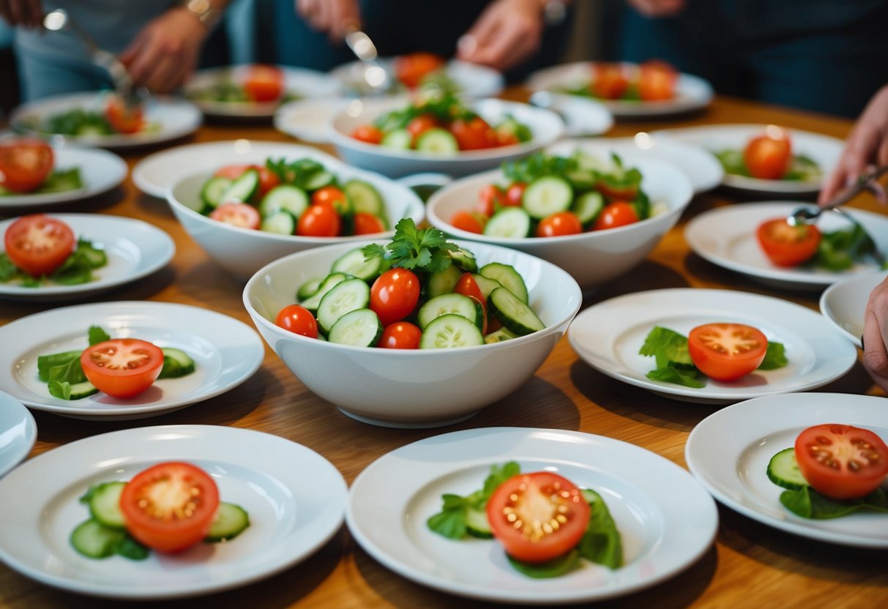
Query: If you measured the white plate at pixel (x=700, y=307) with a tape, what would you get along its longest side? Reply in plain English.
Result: I'd put the white plate at pixel (x=700, y=307) at 237 millimetres.
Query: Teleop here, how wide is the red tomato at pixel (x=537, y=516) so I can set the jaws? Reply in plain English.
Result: Approximately 61 millimetres.
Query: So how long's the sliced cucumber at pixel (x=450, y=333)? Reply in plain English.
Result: About 40 millimetres, I think.
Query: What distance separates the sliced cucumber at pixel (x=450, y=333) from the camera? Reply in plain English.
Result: Roughly 976 millimetres.
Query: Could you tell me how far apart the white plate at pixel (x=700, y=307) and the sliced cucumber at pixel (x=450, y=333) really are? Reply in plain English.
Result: 321 millimetres or so.
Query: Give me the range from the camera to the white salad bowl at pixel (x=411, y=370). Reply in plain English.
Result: Roughly 943 millimetres.
